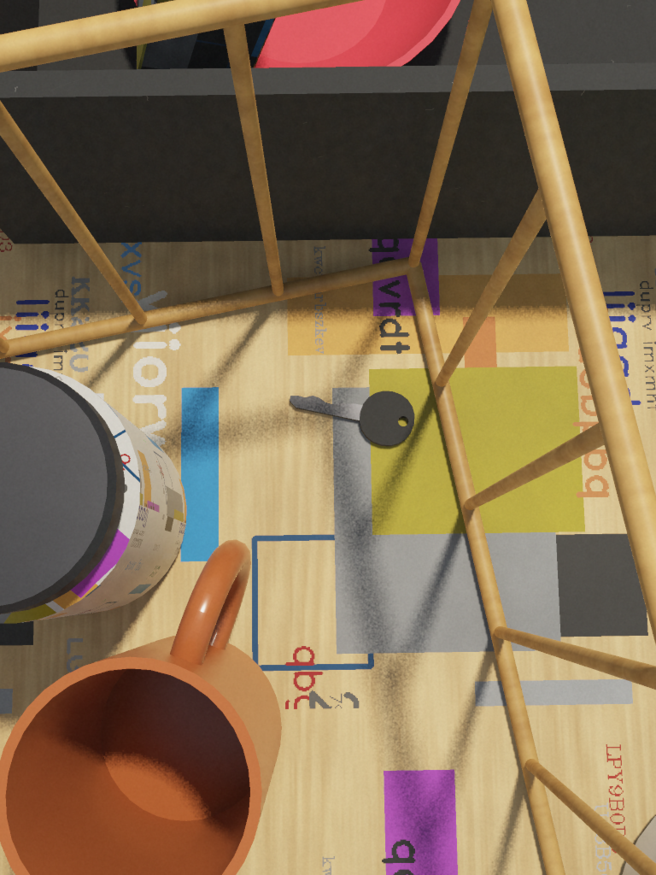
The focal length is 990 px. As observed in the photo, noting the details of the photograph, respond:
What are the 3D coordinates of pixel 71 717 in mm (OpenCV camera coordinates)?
(-81, 89, 314)

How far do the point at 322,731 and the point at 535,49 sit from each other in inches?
10.22

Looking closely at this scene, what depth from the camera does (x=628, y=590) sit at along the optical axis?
377mm

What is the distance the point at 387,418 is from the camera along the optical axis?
0.38m

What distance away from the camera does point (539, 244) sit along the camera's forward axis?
39.7 centimetres

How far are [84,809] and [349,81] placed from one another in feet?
0.78

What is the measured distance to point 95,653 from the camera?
1.226 feet

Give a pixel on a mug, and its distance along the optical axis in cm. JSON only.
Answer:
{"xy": [148, 751], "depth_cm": 36.5}

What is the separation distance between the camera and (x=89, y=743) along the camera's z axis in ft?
1.14

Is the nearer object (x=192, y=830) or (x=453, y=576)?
(x=192, y=830)

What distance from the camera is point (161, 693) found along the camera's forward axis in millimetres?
368

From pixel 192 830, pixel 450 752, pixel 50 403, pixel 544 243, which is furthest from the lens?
pixel 544 243

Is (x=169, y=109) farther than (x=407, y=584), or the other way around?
(x=407, y=584)

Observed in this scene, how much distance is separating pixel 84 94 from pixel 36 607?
0.470 ft

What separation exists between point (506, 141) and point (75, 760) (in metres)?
0.24

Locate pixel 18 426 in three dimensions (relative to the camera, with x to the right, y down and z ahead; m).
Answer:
(-0.082, -0.003, 0.264)

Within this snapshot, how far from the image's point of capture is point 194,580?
37.8cm

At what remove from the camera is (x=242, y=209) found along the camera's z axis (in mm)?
362
